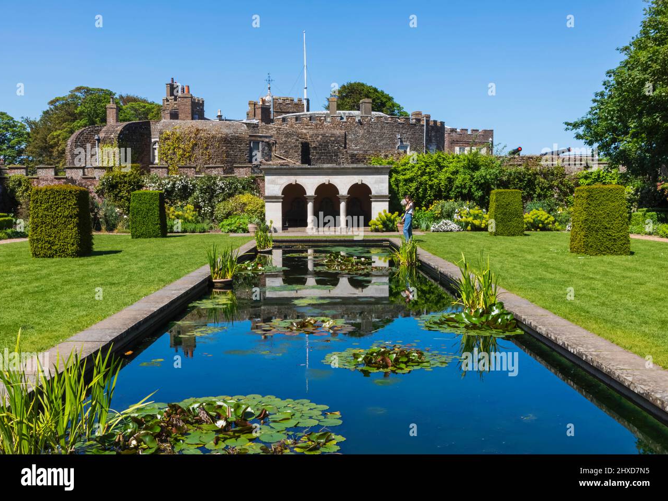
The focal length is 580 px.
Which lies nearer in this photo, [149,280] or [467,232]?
[149,280]

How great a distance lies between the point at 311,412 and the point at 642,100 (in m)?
20.4

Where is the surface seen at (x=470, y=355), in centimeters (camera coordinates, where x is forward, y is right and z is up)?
(596, 140, -108)

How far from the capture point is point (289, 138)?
36944 mm

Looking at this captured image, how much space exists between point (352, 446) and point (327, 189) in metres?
24.8

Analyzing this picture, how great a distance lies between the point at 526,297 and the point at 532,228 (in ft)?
55.4

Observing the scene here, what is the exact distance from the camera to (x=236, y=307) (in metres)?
8.40

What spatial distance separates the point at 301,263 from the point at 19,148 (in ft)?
184

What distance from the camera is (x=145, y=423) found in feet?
13.0

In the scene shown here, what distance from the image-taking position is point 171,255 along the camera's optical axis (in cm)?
1442

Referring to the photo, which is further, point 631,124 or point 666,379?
point 631,124

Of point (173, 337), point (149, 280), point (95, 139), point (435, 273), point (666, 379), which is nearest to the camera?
point (666, 379)

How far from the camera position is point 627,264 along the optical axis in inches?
471

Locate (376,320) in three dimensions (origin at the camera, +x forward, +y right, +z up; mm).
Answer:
(7503, 555, -909)

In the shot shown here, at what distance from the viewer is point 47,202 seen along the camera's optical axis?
13727 mm

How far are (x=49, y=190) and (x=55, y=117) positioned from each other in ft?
164

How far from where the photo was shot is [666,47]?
1908 centimetres

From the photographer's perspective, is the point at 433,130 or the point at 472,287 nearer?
the point at 472,287

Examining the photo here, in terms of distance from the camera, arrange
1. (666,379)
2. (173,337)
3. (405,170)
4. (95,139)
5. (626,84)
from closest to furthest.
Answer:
(666,379) → (173,337) → (626,84) → (405,170) → (95,139)

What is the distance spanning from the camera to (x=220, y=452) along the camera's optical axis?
3679 millimetres

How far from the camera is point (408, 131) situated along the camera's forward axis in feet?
132

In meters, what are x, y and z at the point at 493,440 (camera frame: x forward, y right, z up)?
(3.86, 1.06, -1.27)

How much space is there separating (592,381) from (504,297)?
2967mm
